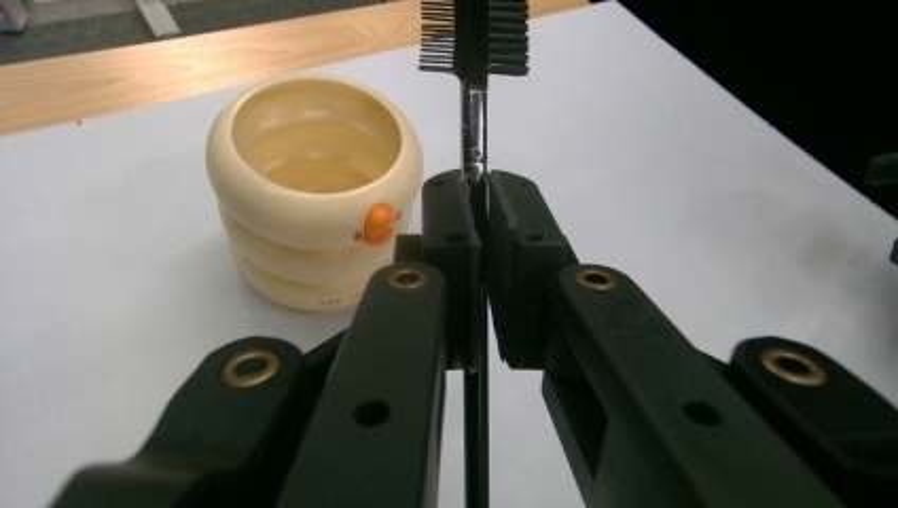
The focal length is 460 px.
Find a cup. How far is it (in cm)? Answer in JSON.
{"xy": [316, 202], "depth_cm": 19.7}
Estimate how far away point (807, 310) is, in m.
0.373
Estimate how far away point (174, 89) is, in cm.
36.7
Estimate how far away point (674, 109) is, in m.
0.482
